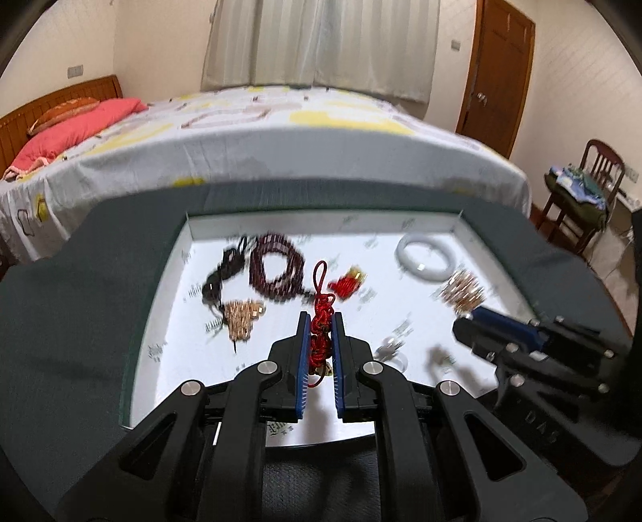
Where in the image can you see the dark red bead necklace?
[277,267]

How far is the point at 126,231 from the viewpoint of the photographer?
0.262 meters

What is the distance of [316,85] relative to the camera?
140.5 cm

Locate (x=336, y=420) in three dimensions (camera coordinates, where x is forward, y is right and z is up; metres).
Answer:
(0.131, 0.009, -0.100)

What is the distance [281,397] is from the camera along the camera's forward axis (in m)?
0.068

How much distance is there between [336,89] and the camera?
1.419 meters

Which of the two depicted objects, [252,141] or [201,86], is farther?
[201,86]

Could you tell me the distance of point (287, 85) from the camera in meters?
1.369

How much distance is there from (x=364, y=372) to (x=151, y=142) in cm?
53.4

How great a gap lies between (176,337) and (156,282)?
0.148ft

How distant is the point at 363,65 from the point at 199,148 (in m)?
1.522

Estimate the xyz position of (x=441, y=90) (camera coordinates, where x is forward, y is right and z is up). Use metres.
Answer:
(1.463, 0.961, 1.349)

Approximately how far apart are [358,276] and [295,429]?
5.46 inches

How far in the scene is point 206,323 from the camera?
0.570 feet

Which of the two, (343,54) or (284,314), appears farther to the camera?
(343,54)

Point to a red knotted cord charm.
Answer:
[321, 317]

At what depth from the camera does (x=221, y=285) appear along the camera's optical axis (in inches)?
7.87

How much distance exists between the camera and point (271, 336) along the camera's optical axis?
0.568ft

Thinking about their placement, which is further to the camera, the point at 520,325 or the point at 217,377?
the point at 217,377
